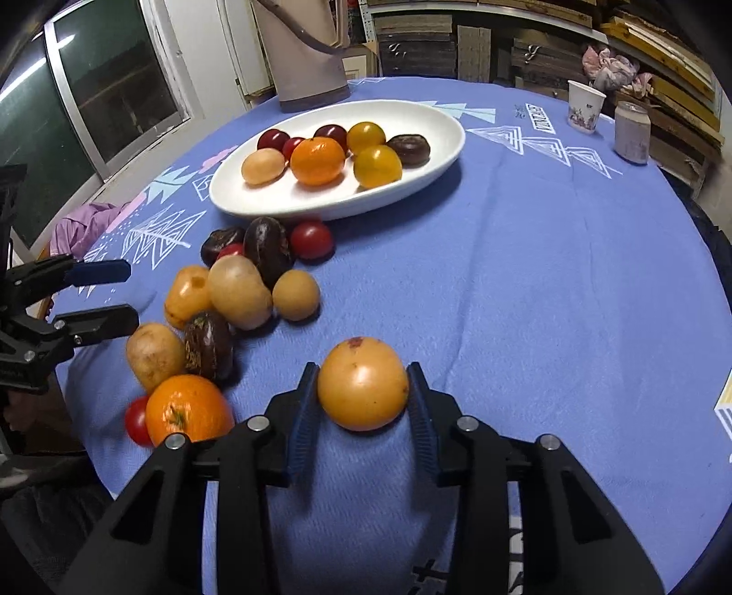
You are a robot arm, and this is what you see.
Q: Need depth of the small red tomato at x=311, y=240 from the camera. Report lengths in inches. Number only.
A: 6.9
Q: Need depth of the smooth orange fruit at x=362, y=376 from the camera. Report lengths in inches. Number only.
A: 4.0
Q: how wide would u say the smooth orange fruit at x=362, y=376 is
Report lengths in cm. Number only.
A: 3.6
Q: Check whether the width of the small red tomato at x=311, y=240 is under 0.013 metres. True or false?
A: false
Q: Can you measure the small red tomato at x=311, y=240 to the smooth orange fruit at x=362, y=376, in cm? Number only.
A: 10.4
